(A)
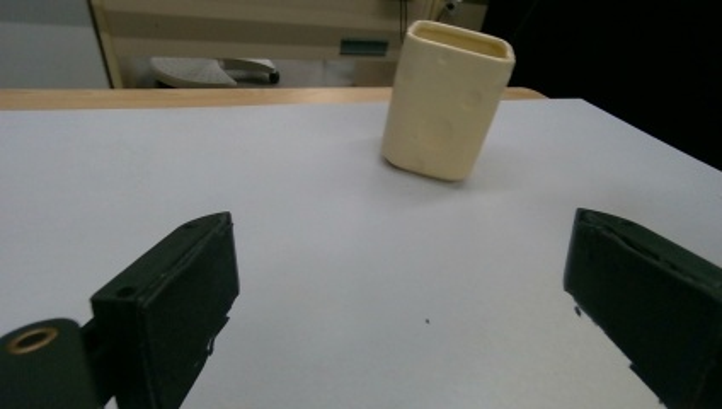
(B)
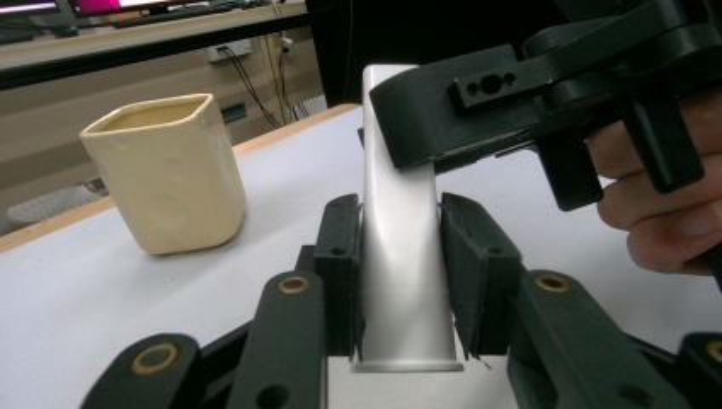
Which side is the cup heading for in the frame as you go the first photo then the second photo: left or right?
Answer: Left
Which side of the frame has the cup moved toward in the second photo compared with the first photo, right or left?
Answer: Left
